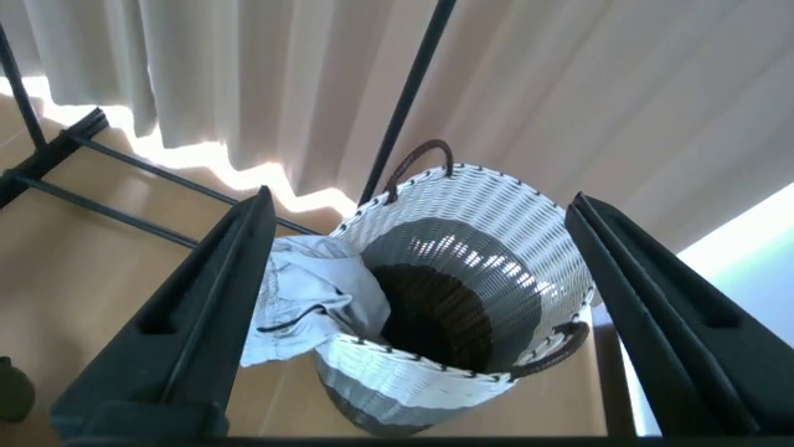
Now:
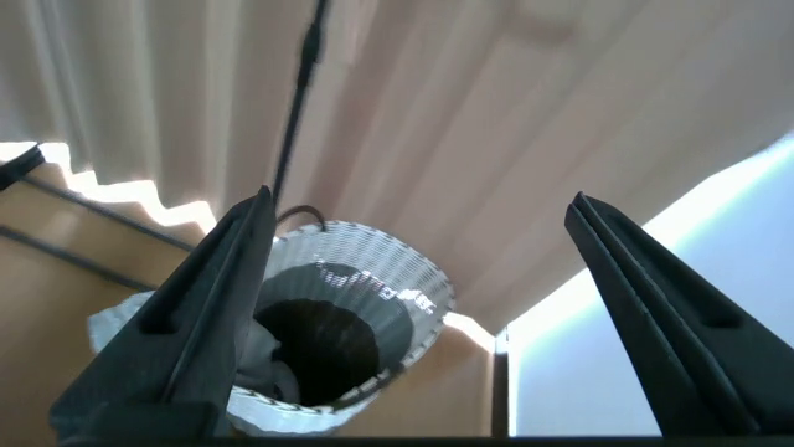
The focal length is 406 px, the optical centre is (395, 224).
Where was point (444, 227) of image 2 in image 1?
[550, 182]
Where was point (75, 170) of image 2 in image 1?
[139, 134]
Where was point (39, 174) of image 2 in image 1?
[103, 138]
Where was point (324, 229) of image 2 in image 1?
[449, 173]
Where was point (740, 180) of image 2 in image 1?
out of view
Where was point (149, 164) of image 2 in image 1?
[220, 127]
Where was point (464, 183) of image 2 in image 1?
[584, 125]
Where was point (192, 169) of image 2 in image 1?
[271, 125]
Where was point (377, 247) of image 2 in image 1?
[501, 197]
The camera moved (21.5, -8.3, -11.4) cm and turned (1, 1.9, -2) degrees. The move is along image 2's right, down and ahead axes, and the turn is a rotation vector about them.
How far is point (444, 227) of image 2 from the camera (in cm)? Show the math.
Same point in image 1: (550, 182)
Lens distortion: small
With the camera's turn undone = (550, 182) rotated by (-1, -1.9, 2) degrees = (536, 195)
Shift in x = 536 − 444 = 92 px
Pixels from centre = 536 − 395 = 141 px
Depth = (focal length × move right − pixels from centre × move ahead) ÷ shift = (406 × 21.5 − 141 × (-11.4)) ÷ 92 = (8729 − (-1607.4)) ÷ 92 = 10336.4 ÷ 92 = 112.4 cm
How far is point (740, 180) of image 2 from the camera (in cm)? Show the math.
Same point in image 1: out of view, so can't triangulate
Depth by eye ≈ 77.4 cm
